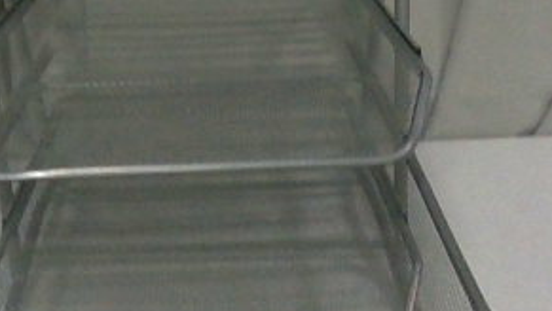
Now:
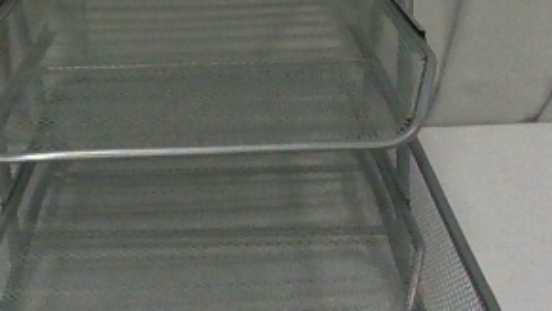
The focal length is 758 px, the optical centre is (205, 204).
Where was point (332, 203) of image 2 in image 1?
[331, 218]
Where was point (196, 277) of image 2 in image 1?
[196, 292]
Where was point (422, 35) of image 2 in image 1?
[418, 52]
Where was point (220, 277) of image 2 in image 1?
[220, 292]
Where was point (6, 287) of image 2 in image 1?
[7, 303]
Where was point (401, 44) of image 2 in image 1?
[397, 61]
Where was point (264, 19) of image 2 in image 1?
[263, 36]
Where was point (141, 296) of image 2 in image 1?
out of view
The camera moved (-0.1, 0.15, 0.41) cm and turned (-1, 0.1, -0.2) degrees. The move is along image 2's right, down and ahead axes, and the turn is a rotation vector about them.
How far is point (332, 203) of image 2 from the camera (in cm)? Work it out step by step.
In image 1: (331, 218)
Lens distortion: small
Corrected for the turn = (331, 218) rotated by (1, -0.1, 0.2) degrees = (330, 205)
Shift in x = 330 − 332 = -2 px, too small to triangulate
Estimated depth ≈ 63.9 cm
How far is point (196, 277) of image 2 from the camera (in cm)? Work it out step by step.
In image 1: (196, 292)
Lens distortion: small
Corrected for the turn = (196, 292) rotated by (1, -0.1, 0.2) degrees = (194, 279)
Shift in x = 194 − 196 = -2 px, too small to triangulate
Estimated depth ≈ 55.8 cm
